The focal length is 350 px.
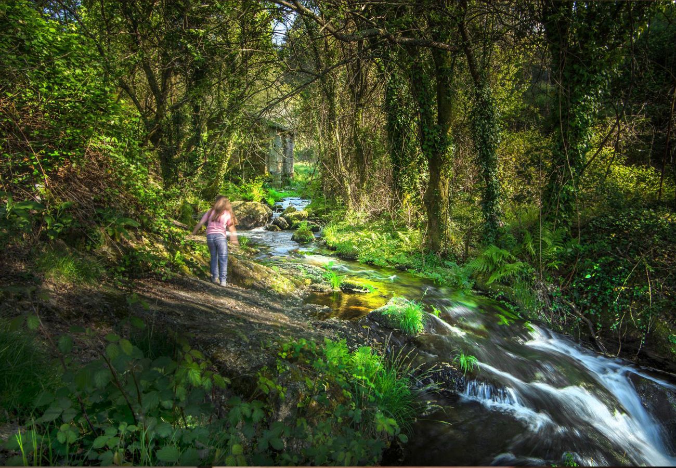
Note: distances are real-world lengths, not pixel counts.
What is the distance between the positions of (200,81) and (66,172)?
4.69 metres

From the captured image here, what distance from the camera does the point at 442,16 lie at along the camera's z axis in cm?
762

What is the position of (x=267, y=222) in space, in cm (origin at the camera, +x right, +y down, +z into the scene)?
(-346, -58, 1716)

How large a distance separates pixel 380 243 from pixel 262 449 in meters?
9.76

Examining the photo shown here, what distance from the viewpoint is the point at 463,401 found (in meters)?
4.65

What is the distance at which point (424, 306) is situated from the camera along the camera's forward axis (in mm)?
7004

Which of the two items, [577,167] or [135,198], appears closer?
[135,198]

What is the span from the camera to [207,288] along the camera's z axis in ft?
20.2

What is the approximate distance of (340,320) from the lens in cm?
599

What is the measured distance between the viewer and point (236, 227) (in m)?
15.8

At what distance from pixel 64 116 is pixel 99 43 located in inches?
49.9

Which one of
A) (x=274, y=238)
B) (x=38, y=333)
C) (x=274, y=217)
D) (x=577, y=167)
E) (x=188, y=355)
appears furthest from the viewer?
(x=274, y=217)

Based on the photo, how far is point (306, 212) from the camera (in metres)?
17.5

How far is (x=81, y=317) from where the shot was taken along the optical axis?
159 inches

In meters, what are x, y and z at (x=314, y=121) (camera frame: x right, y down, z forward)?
(-0.73, -3.55, 11.02)

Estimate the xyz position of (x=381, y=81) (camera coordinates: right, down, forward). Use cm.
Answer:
(125, -439, 1004)

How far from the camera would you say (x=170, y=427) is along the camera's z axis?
1.87 metres

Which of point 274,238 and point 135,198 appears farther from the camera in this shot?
point 274,238

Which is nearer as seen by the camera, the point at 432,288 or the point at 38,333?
the point at 38,333

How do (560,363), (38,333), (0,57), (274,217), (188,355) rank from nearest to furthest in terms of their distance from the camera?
(188,355) → (38,333) → (0,57) → (560,363) → (274,217)

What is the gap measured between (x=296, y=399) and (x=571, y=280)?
7091mm

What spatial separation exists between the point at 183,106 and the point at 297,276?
19.3 feet

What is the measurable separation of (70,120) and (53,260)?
1.86m
